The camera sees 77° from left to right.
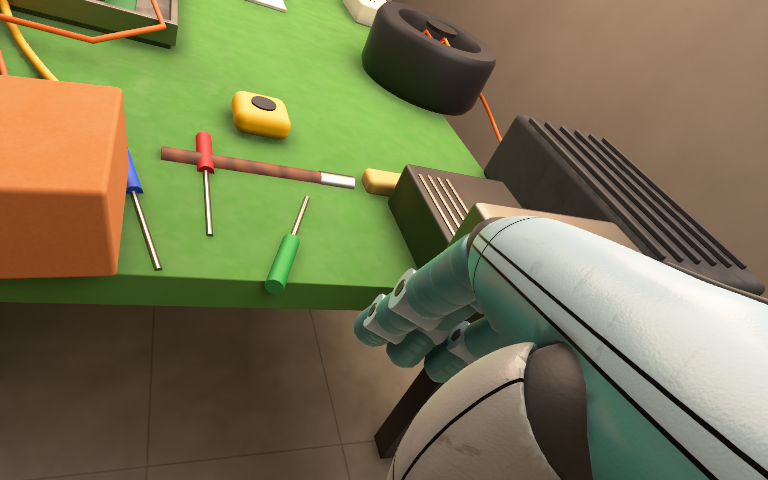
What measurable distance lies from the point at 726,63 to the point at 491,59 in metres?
0.705

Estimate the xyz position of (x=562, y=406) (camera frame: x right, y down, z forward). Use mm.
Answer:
(29, 27, 79)

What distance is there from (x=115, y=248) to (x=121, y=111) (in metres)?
0.186

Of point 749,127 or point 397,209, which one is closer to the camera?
point 397,209

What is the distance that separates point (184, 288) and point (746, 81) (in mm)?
1604

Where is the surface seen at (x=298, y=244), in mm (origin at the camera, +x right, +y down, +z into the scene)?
(-135, 7, 770)

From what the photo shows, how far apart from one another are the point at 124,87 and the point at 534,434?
104.0 centimetres

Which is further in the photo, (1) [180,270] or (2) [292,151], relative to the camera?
(2) [292,151]

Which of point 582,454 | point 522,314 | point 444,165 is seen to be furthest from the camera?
point 444,165

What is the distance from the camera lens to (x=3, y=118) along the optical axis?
0.531 metres

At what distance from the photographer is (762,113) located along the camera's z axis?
1.363 meters

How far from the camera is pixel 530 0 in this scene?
224.5 cm

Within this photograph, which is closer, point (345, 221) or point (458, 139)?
point (345, 221)

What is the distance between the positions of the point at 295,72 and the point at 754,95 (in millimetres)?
1293

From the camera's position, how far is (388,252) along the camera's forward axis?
0.853 m

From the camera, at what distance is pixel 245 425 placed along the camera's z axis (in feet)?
4.324

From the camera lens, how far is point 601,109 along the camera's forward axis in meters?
1.843

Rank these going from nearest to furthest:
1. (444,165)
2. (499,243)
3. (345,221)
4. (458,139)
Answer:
(499,243) < (345,221) < (444,165) < (458,139)

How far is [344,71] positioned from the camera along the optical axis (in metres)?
1.431

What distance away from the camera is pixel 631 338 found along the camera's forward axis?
0.074m

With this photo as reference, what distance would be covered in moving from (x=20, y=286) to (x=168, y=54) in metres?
0.699

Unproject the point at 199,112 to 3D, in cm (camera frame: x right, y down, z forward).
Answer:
(-36.4, -25.1, 95.9)

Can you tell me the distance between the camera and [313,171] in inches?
36.77
